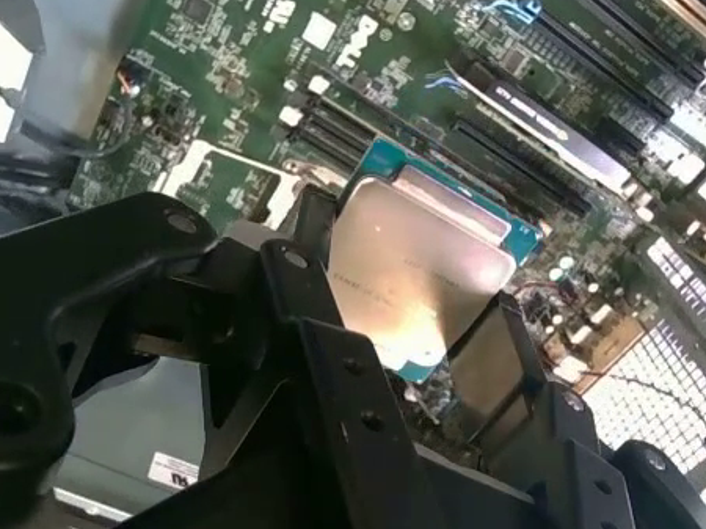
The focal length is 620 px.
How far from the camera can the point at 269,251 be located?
0.369ft

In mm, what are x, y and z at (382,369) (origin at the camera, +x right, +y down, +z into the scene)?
(4, 15, 89)

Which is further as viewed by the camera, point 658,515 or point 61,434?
point 658,515

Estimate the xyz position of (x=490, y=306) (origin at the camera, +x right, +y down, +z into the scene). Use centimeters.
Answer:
(3.3, 1.0, 14.8)

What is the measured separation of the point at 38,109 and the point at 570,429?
33.5 cm

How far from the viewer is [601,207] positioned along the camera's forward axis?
34.3 cm

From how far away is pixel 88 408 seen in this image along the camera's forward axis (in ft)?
0.983

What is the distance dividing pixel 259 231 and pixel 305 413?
55 mm

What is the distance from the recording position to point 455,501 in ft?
0.265

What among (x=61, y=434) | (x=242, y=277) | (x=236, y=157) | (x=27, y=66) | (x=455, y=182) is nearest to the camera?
(x=61, y=434)

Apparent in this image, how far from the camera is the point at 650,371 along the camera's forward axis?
32.2cm

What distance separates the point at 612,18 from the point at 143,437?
299 mm

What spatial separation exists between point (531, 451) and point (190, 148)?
0.242 meters

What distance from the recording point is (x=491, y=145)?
1.052 feet

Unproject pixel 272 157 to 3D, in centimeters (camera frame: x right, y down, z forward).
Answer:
(-4.3, -5.6, 33.5)

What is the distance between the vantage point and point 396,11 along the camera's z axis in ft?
0.980

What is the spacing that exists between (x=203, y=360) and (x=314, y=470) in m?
0.039

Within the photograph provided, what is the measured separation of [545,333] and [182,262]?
316 millimetres

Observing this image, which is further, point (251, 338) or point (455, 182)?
point (455, 182)

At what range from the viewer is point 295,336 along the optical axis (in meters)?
0.089

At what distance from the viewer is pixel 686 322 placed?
0.951 ft

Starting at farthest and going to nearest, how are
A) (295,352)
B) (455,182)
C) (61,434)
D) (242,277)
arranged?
(455,182) → (242,277) → (295,352) → (61,434)

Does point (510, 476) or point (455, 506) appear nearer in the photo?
point (455, 506)
